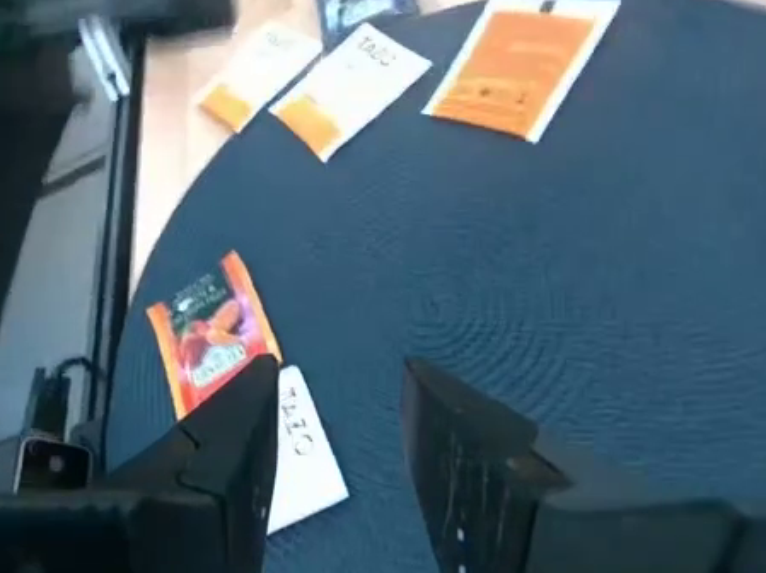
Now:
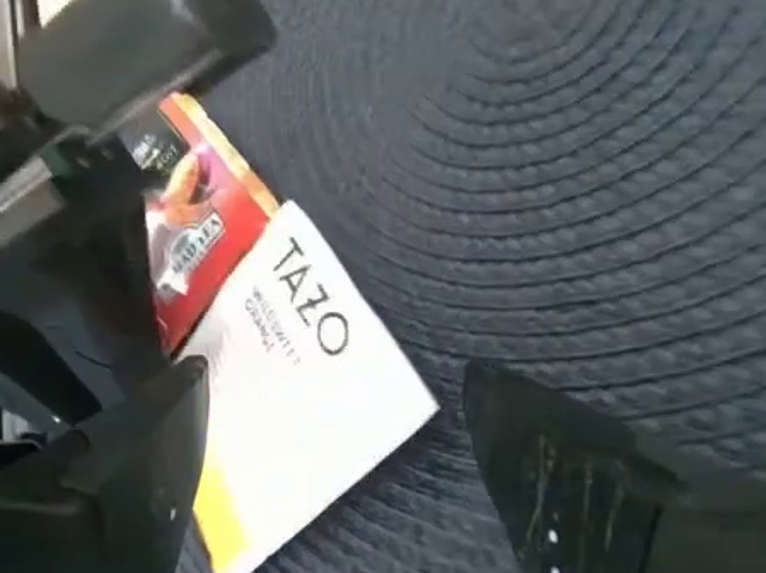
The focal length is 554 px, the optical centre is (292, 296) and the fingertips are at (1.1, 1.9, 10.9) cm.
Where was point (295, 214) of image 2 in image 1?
[297, 374]
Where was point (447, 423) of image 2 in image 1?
[353, 504]
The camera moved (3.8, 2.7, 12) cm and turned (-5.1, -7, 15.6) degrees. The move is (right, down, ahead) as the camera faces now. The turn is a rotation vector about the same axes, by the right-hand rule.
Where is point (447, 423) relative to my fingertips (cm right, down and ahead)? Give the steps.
Same point in image 1: (353, 504)
Lens distortion: small, but the parallax is too slight for a reliable depth
Depth by eye ≈ 10.9 cm
Right of the camera = (x - centre x) · depth / focal length = (447 - 292) · 10.9 / 554 = 3.0 cm
Down from the camera = (y - centre y) · depth / focal length = (423 - 296) · 10.9 / 554 = 2.5 cm
From the fingertips = (right, down, depth) - fingertips = (3.0, 2.5, 10.9) - (1.1, 1.9, 10.9) = (1.9, 0.6, 0.0) cm
Is that point where the fingertips would close? maybe
